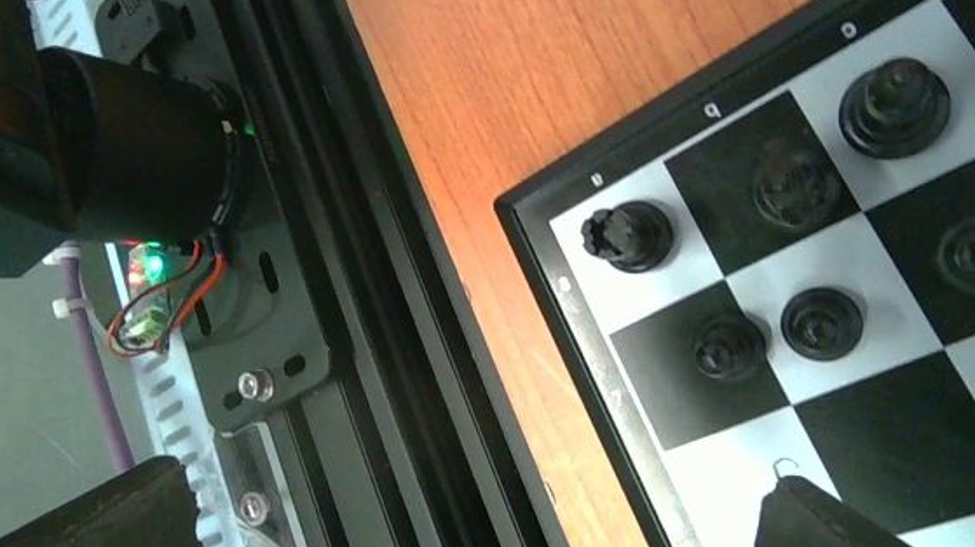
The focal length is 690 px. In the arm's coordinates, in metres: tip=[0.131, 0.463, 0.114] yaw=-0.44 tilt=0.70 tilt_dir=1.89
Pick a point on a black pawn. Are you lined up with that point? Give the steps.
Black pawn: pixel (824, 319)
Going straight down, the gripper lands at: (651, 416)
Gap right in the picture ~ 0.038 m
Gap up in the picture ~ 0.025 m
Picture right, in the arm's axes = (cos(yaw), sin(yaw)) = (cos(-0.44), sin(-0.44)) = (0.905, -0.426)
Picture up, in the arm's axes = (-sin(yaw), cos(yaw)) = (0.426, 0.905)
Move = gap right * picture right + gap up * picture up = 0.038 * (0.905, -0.426) + 0.025 * (0.426, 0.905) = (0.045, 0.006) m
Goal = tip + move = (0.131, 0.463) + (0.045, 0.006) = (0.176, 0.469) m
Distance to move = sqrt(0.045**2 + 0.006**2) = 0.045 m
Lined up (within 0.02 m)? 0.045 >= 0.02, so no
